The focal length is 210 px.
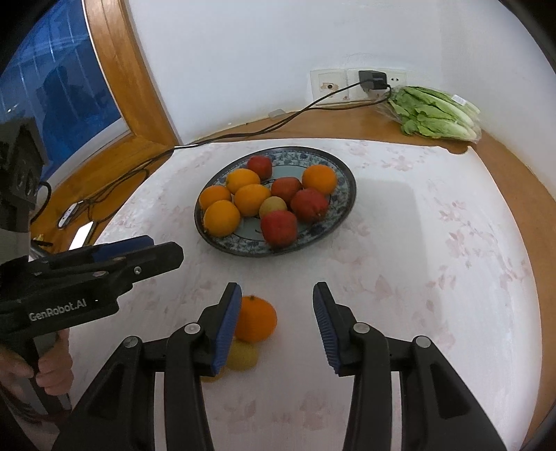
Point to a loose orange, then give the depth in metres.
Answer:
[256,318], 0.127 metres

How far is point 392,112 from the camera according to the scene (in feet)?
1.014

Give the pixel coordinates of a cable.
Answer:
(244, 135)

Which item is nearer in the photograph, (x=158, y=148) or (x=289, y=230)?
(x=289, y=230)

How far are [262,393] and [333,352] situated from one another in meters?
0.083

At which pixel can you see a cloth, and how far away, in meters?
[400,243], 0.170 meters

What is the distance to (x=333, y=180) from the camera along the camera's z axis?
197 millimetres

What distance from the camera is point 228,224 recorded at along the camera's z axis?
189 millimetres

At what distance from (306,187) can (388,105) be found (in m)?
0.288

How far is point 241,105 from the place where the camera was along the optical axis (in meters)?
0.411

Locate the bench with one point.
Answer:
(504, 167)

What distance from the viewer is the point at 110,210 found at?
33.7 cm

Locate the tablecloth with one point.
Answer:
(434, 243)

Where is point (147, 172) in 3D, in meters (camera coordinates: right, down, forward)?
(-0.293, -0.137, 0.399)

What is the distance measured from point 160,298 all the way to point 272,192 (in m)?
0.153

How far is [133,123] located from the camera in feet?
1.166

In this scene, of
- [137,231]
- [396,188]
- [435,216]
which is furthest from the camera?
[137,231]

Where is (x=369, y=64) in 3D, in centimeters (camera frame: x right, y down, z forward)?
(21.5, -40.2, 35.5)

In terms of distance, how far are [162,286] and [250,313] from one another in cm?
11.5

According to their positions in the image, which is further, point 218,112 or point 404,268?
point 218,112

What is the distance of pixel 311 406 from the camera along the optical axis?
105 mm

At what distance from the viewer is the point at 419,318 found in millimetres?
124

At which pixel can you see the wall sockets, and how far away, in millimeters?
(334, 85), 393 millimeters
